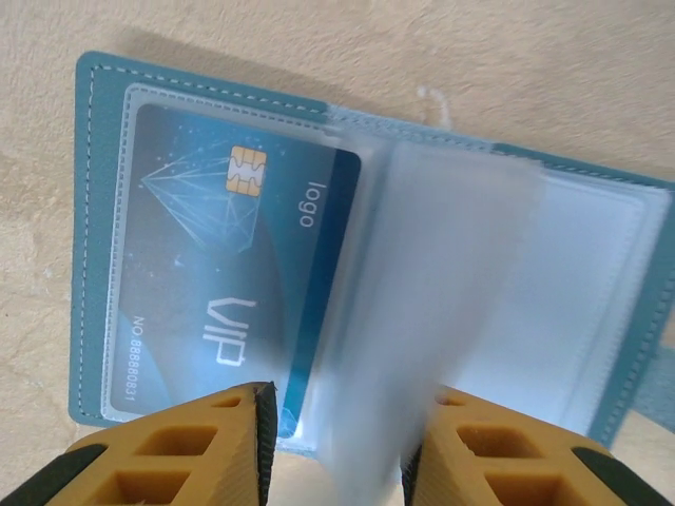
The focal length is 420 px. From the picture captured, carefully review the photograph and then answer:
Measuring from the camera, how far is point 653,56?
0.332ft

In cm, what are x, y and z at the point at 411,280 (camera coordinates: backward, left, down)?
(-8.5, -1.6, 0.6)

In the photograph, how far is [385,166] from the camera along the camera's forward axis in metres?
0.102

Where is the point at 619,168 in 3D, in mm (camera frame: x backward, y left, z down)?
(-107, -74, -21)

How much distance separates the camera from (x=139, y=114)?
9.9cm

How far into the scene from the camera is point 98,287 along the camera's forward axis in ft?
0.362

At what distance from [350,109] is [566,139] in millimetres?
56

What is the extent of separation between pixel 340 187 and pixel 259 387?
0.050 meters

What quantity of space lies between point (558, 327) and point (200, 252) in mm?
97

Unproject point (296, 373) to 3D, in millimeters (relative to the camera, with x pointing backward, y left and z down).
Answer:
(-116, 11, 34)

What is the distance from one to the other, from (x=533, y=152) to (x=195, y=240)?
3.51 inches

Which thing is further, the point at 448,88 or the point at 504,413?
the point at 448,88

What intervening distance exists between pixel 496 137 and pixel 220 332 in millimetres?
90

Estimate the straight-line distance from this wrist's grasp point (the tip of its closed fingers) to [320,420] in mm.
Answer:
30

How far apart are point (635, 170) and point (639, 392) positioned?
0.064 m

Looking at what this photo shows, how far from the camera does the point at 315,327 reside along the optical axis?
113mm

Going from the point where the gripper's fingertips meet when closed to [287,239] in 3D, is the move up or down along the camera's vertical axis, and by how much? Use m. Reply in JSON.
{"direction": "up", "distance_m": 0.037}

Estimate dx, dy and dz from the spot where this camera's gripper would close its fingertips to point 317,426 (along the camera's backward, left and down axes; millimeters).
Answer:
(-26, 6, 17)

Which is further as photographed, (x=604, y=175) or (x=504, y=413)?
(x=604, y=175)

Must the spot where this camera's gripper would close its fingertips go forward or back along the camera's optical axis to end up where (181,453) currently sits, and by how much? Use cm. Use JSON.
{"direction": "back", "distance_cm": 2.0}

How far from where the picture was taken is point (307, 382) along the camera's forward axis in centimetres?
11.7

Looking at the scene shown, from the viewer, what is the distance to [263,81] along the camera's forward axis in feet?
0.349

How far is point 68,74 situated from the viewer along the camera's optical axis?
108mm

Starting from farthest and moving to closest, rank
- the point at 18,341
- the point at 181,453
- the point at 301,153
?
the point at 18,341
the point at 301,153
the point at 181,453

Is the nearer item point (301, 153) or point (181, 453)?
point (181, 453)

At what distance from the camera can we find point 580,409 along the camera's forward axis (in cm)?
11.6

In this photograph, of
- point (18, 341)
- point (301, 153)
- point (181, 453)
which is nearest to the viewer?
point (181, 453)
